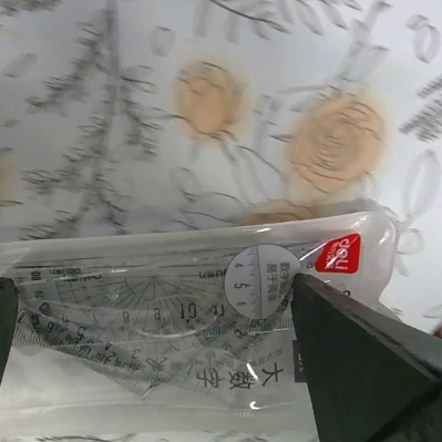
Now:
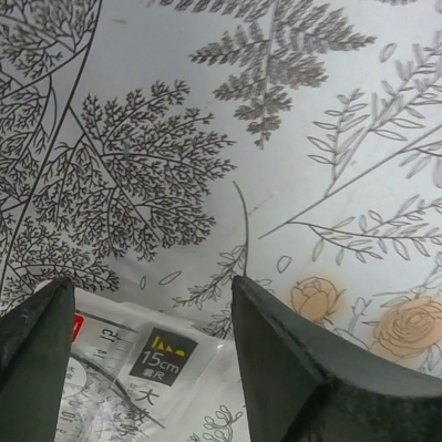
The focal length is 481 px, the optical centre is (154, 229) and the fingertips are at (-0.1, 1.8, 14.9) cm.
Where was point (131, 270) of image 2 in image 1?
out of view
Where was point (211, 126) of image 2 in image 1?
out of view
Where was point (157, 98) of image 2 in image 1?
out of view
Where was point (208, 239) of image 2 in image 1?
[62, 1]
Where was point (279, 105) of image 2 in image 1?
out of view
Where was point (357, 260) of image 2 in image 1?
[254, 35]
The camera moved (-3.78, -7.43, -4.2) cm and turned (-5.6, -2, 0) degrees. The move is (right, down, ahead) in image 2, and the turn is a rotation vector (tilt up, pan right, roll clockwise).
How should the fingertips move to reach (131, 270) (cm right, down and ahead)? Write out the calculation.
Same point in image 1: out of view, so can't triangulate
Depth by eye: about 16.7 cm
Right of the camera = (x - centre x) * depth / focal length = (131 - 154) * 16.7 / 481 = -0.8 cm
Down from the camera = (y - centre y) * depth / focal length = (270 - 229) * 16.7 / 481 = 1.4 cm
From the fingertips = (right, down, depth) - fingertips = (-0.8, 1.4, 16.7) - (-0.1, 1.8, 14.9) = (-0.7, -0.4, 1.8) cm
Between the fingers? maybe
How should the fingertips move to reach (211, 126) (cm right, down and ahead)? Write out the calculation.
Same point in image 1: out of view, so can't triangulate
Depth by eye: about 14.1 cm
Right of the camera = (x - centre x) * depth / focal length = (211 - 154) * 14.1 / 481 = 1.7 cm
Down from the camera = (y - centre y) * depth / focal length = (126 - 229) * 14.1 / 481 = -3.0 cm
From the fingertips = (right, down, depth) - fingertips = (1.7, -3.0, 14.1) - (-0.1, 1.8, 14.9) = (1.8, -4.8, -0.8) cm
Between the fingers? no
